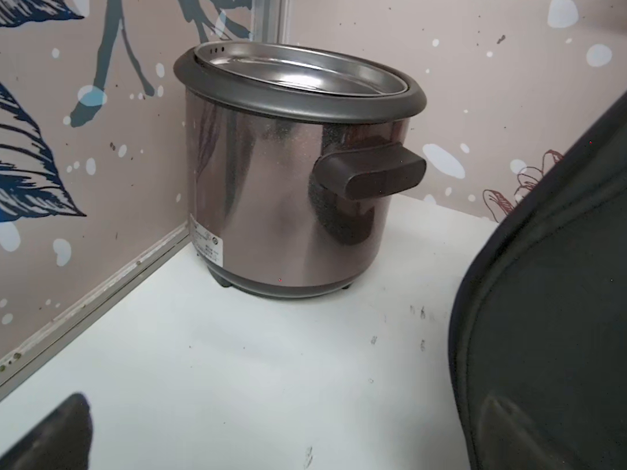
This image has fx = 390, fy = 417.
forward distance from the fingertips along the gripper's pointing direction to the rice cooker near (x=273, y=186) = 18.1 cm.
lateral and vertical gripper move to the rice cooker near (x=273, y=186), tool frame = 0.7 cm to the left / 3.3 cm down.
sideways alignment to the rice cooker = 0.7 cm to the left.
